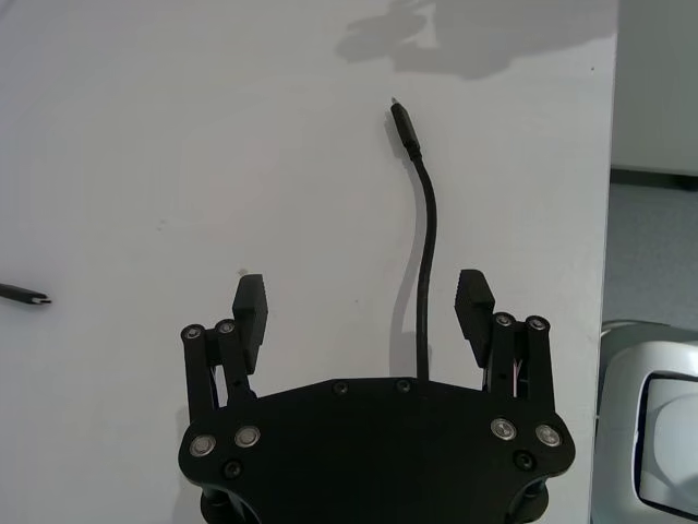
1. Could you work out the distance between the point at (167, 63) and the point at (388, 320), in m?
Roughly 0.240 m.
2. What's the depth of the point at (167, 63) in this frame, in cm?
Roughly 30.0 cm.
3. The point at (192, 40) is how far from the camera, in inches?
Roughly 12.1 in.
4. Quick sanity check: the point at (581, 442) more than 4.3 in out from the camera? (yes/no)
Yes.
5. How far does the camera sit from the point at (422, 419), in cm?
Roughly 10.3 cm.
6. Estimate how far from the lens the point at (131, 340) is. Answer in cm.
Roughly 22.3 cm.
